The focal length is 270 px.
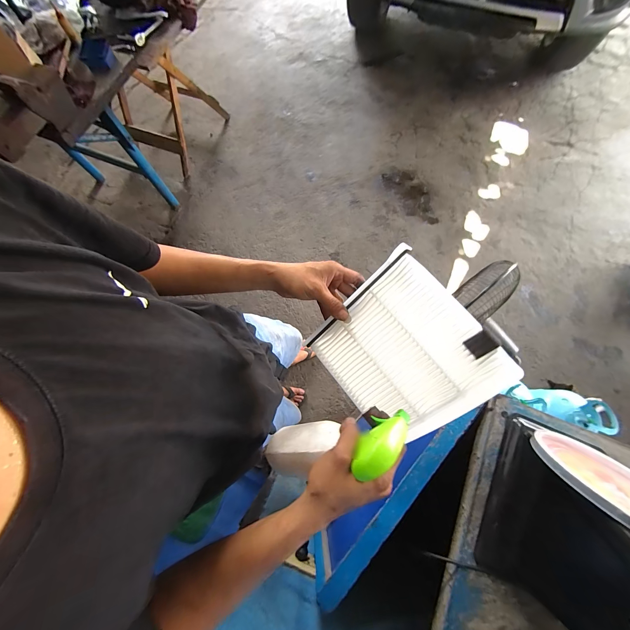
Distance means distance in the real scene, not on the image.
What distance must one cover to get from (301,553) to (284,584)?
0.093 m

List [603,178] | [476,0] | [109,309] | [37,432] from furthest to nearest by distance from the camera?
[603,178] → [476,0] → [109,309] → [37,432]

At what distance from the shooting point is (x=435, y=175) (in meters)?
1.787

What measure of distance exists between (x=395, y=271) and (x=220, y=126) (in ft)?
7.309

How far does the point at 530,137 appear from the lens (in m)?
1.789

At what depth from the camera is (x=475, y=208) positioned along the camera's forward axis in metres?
1.691

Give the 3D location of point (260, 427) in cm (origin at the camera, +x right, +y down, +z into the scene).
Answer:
(-9.0, 18.7, 44.8)

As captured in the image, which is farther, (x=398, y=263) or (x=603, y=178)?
(x=603, y=178)

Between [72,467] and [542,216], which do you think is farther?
[542,216]

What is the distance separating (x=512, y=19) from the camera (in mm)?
1469

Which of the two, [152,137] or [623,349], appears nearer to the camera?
[623,349]

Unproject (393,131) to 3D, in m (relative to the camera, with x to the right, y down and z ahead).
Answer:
(0.540, -1.270, 1.871)

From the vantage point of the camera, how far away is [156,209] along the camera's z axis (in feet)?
6.179

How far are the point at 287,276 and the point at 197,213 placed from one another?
1.776 m

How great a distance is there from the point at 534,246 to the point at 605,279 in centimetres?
39.0

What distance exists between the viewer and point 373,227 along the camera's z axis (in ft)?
5.520

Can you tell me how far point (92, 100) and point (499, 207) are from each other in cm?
214.5

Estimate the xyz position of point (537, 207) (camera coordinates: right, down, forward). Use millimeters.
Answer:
(1349, -649, 1643)

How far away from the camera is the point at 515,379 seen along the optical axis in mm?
345

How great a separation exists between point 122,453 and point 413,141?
2.225 meters

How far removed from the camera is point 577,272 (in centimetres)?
151.7

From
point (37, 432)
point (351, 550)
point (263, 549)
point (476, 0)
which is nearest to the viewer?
point (37, 432)

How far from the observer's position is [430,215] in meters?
1.707
